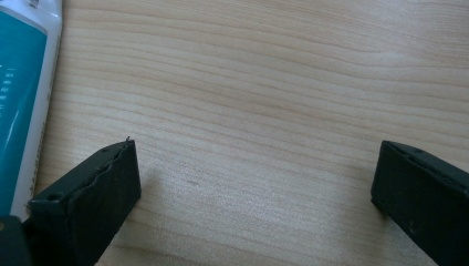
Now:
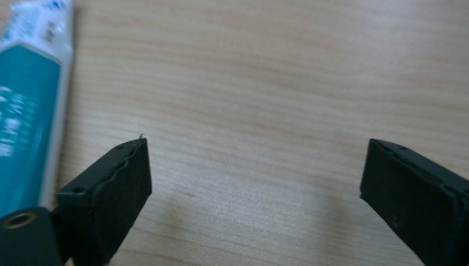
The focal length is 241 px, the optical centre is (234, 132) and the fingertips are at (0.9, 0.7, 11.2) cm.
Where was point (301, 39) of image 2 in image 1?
[318, 13]
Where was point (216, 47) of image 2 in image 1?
[223, 20]
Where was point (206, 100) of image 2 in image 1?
[212, 77]
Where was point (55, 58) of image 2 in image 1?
[40, 27]
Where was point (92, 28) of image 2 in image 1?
out of view
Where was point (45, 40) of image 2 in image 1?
[29, 5]
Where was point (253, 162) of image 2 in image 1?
[267, 147]
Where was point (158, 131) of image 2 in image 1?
[157, 110]
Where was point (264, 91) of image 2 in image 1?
[278, 68]
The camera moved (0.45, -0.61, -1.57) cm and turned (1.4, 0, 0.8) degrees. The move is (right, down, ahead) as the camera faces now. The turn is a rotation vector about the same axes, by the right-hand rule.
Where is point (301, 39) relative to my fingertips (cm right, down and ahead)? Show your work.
Same point in image 1: (318, 13)
Lens distortion: small
Without the rotation = (318, 13) rotated by (-1.4, 0, -0.8) degrees = (315, 19)
Parallax in y = 19 - 39 = -20 px
Pixels from centre = 19 - 132 = -113 px
Depth = (focal length · move down - pixels from centre · move ahead) / parallax = (241 · (-0.61) - (-113) · (-1.57)) / (-20) = (-147.01 - 177.41) / (-20) = -324.42 / (-20) = 16.2 cm
Right of the camera = (x - centre x) · depth / focal length = (301 - 234) · 16.2 / 241 = 4.5 cm
Down from the camera = (y - centre y) · depth / focal length = (39 - 132) · 16.2 / 241 = -6.3 cm
From the fingertips = (right, down, depth) - fingertips = (4.5, -6.3, 16.2) - (0.9, 0.7, 11.2) = (3.6, -7.0, 5.0) cm
Between the fingers? no
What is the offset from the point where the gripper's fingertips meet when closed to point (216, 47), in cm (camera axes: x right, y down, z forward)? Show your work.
Same point in image 1: (223, 20)
Lens distortion: small
Without the rotation = (223, 20) rotated by (-1.4, 0, -0.8) degrees = (222, 27)
Parallax in y = 27 - 47 = -20 px
Pixels from centre = 27 - 132 = -105 px
Depth = (focal length · move down - pixels from centre · move ahead) / parallax = (241 · (-0.61) - (-105) · (-1.57)) / (-20) = (-147.01 - 164.85) / (-20) = -311.86 / (-20) = 15.6 cm
Right of the camera = (x - centre x) · depth / focal length = (216 - 234) · 15.6 / 241 = -1.2 cm
Down from the camera = (y - centre y) · depth / focal length = (47 - 132) · 15.6 / 241 = -5.5 cm
From the fingertips = (right, down, depth) - fingertips = (-1.2, -5.5, 15.6) - (0.9, 0.7, 11.2) = (-2.1, -6.2, 4.4) cm
Between the fingers? no
